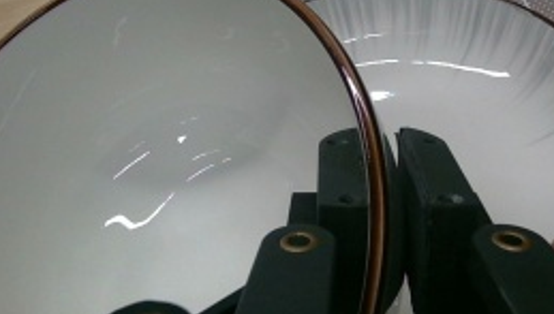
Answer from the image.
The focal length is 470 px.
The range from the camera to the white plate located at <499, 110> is 17cm.
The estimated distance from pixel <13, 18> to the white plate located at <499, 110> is 37cm.
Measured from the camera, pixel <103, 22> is 16cm away.
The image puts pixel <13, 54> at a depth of 16cm.
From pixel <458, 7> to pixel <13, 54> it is 16cm.
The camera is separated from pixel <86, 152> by 18cm.
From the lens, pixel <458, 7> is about 18cm away.
